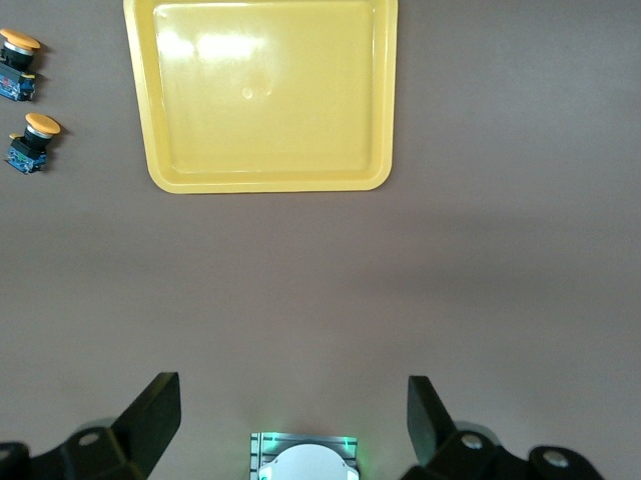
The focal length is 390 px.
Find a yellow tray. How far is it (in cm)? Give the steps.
Pixel: (265, 95)
Edge pixels: (137, 96), (393, 96)
Apparent size = 393 - 137 = 256 px
Actual size ≈ 33.2 cm
Depth = focal length · actual size / apparent size = 390 · 33.2 / 256 = 50.6 cm
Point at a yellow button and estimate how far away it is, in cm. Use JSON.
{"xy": [41, 122], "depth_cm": 51.3}
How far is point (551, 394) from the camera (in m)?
0.687
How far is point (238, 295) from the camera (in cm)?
62.1
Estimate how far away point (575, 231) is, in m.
0.591
